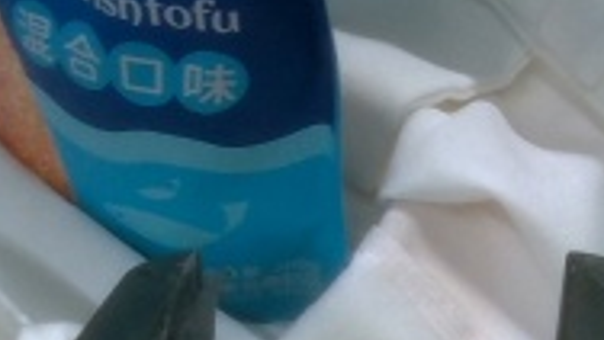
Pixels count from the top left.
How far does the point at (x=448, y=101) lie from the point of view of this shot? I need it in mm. 208 mm or so.
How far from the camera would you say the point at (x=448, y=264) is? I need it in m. Roughly 0.188 m from the viewpoint.
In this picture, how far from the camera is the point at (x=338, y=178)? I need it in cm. Estimated at 18.0 cm.
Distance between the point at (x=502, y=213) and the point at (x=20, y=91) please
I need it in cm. Straight line: 13.0 cm.
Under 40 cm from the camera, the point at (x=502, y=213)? yes
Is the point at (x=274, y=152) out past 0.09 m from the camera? yes
